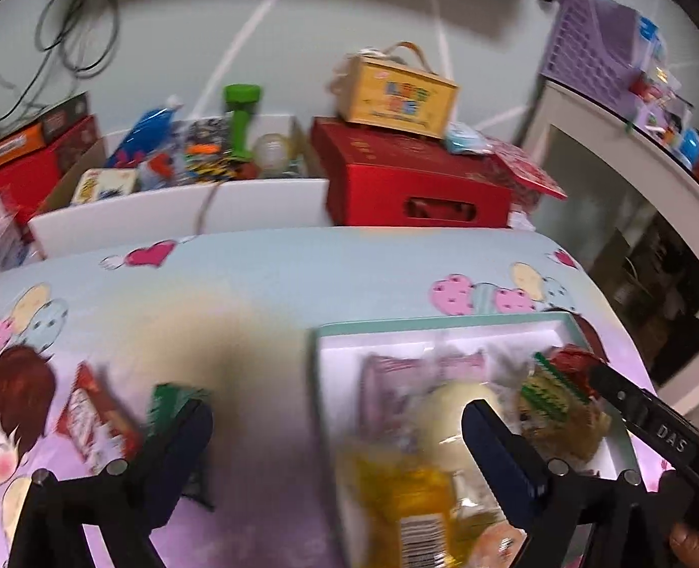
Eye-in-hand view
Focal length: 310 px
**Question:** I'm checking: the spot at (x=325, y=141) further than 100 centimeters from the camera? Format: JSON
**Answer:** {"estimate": false}

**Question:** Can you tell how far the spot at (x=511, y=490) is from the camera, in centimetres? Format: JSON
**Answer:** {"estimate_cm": 6}

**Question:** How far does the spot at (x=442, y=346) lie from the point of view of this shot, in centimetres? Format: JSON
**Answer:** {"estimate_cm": 26}

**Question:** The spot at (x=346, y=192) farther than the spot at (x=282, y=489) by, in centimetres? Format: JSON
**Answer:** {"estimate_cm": 26}

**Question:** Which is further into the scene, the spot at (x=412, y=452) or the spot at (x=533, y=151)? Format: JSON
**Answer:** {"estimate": "spot at (x=533, y=151)"}

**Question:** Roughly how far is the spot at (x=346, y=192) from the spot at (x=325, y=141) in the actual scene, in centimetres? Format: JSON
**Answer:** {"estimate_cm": 14}

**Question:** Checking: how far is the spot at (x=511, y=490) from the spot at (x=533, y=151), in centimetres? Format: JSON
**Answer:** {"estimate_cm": 83}

